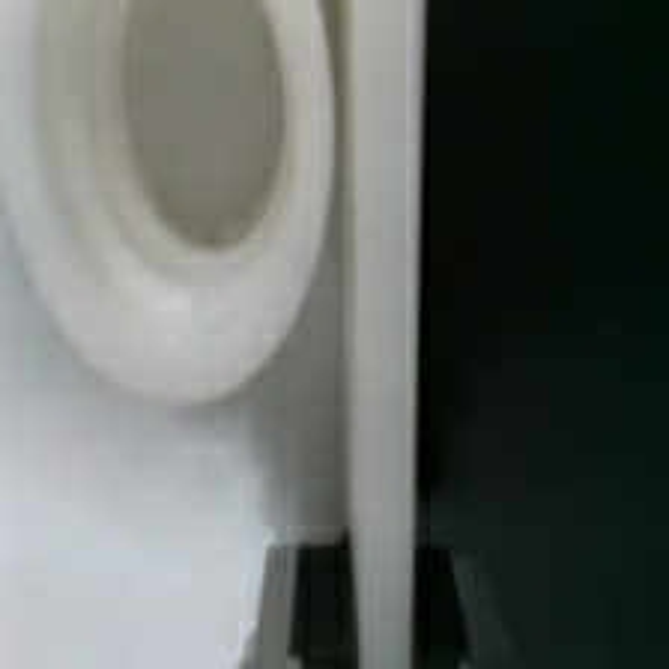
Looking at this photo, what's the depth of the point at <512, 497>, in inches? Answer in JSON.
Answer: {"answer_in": 3.8}
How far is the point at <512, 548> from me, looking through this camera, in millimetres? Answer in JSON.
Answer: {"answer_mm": 99}
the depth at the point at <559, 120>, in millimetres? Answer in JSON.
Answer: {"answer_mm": 83}
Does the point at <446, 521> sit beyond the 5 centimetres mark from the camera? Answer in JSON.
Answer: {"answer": true}
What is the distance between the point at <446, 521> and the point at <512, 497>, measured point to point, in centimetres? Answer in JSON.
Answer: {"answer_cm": 1.4}
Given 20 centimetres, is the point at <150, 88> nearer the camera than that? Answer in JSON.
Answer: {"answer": true}
